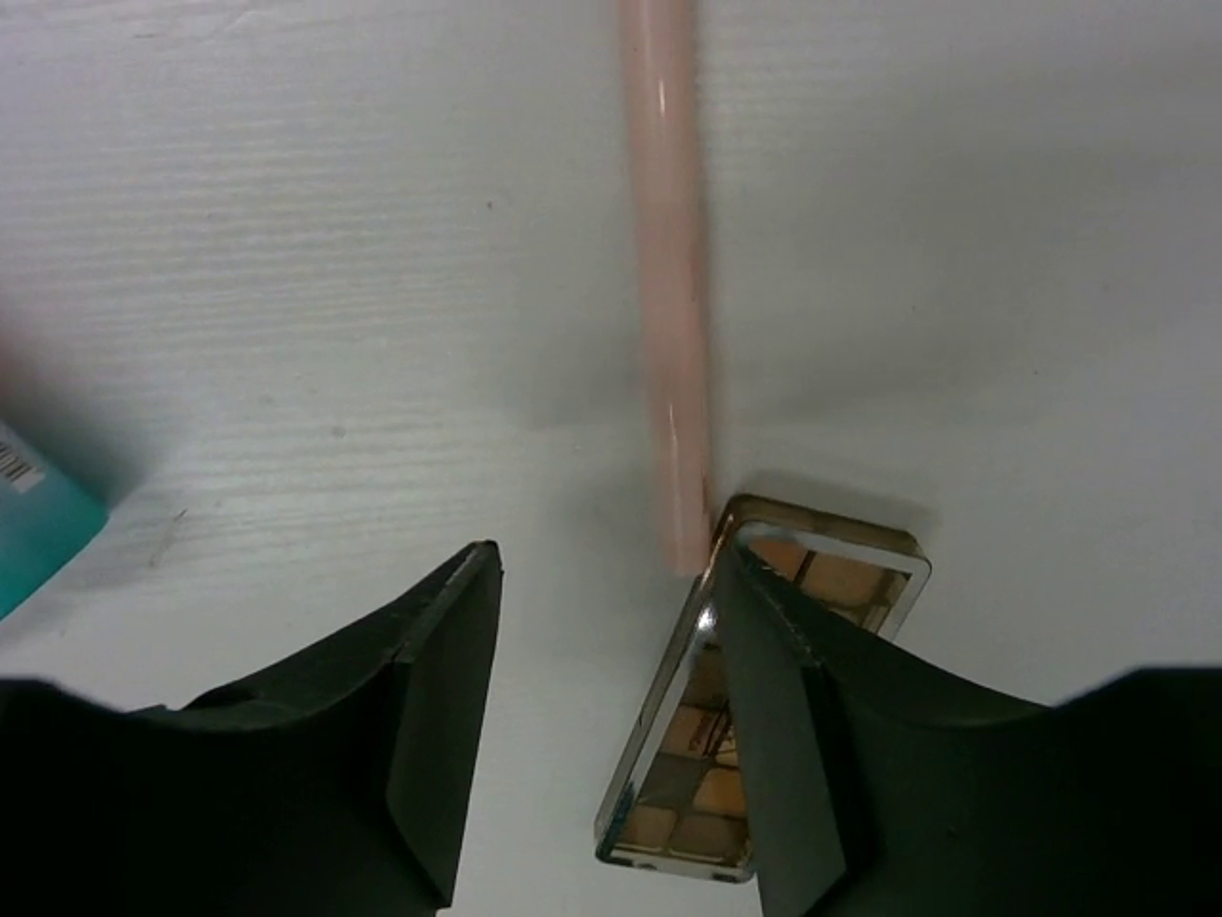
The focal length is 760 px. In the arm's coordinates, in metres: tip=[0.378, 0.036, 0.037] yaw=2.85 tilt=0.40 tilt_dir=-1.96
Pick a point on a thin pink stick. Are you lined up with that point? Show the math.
Thin pink stick: pixel (669, 287)
Going straight down, the gripper lands at: (601, 482)
Gap right in the picture ≈ 0.014 m
Gap up in the picture ≈ 0.047 m
Picture right, in the arm's axes = (cos(yaw), sin(yaw)) = (cos(2.85), sin(2.85)) = (-0.958, 0.287)
Picture up, in the arm's axes = (-sin(yaw), cos(yaw)) = (-0.287, -0.958)
Move = gap right × picture right + gap up × picture up = 0.014 × (-0.958, 0.287) + 0.047 × (-0.287, -0.958) = (-0.027, -0.041) m
Target = tip + move = (0.378, 0.036) + (-0.027, -0.041) = (0.351, -0.005) m
Length of the move = √((-0.027)² + (-0.041)²) = 0.049 m
Lined up (within 0.02 m)? 0.049 ≥ 0.02, so no
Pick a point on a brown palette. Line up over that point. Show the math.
Brown palette: pixel (688, 757)
Going straight down, the gripper lands at: (601, 482)
Gap right in the picture ≈ 0.023 m
Gap up in the picture ≈ -0.087 m
Picture right, in the arm's axes = (cos(yaw), sin(yaw)) = (cos(2.85), sin(2.85)) = (-0.958, 0.287)
Picture up, in the arm's axes = (-sin(yaw), cos(yaw)) = (-0.287, -0.958)
Move = gap right × picture right + gap up × picture up = 0.023 × (-0.958, 0.287) + (-0.087) × (-0.287, -0.958) = (0.003, 0.090) m
Target = tip + move = (0.378, 0.036) + (0.003, 0.090) = (0.381, 0.126) m
Length of the move = √(0.003² + 0.090²) = 0.090 m
Lined up before moving (within 0.02 m)? 0.090 ≥ 0.02, so no
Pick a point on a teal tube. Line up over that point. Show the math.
Teal tube: pixel (39, 516)
Going straight down, the gripper lands at: (601, 482)
Gap right in the picture ≈ -0.114 m
Gap up in the picture ≈ 0.010 m (as if seen from straight overhead; perspective puts the point's pixel below the landing spot)
Picture right, in the arm's axes = (cos(yaw), sin(yaw)) = (cos(2.85), sin(2.85)) = (-0.958, 0.287)
Picture up, in the arm's axes = (-sin(yaw), cos(yaw)) = (-0.287, -0.958)
Move = gap right × picture right + gap up × picture up = -0.114 × (-0.958, 0.287) + 0.010 × (-0.287, -0.958) = (0.106, -0.042) m
Target = tip + move = (0.378, 0.036) + (0.106, -0.042) = (0.484, -0.006) m
Length of the move = √(0.106² + (-0.042)²) = 0.114 m
Lined up before moving (within 0.02 m)? 0.114 ≥ 0.02, so no
